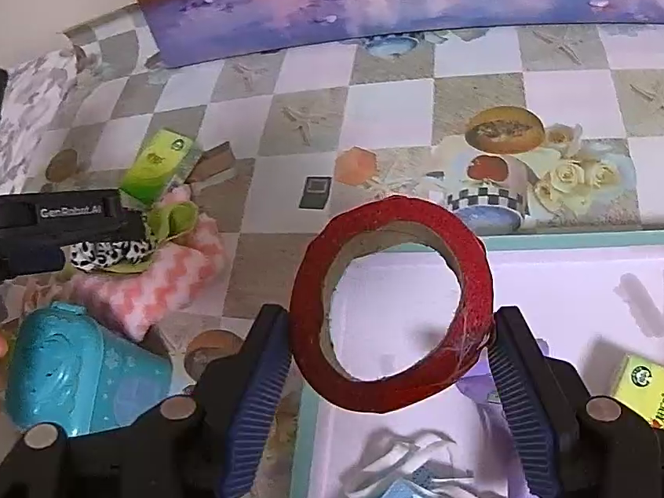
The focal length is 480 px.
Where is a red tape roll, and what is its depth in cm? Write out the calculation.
Position in the image: (369, 228)
Endpoints: (360, 206), (418, 401)
Size in pixels = sqrt((418 - 360)^2 + (401 - 206)^2) = 203 px
True size ≈ 5.3 cm
Depth = focal length * true size / size in pixels = 480 * 5.3 / 203 = 12.5 cm
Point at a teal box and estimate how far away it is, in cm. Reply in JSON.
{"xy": [77, 377], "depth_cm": 20.4}
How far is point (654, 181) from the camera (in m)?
0.272
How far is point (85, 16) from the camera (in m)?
0.522
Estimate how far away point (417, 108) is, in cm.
34.5
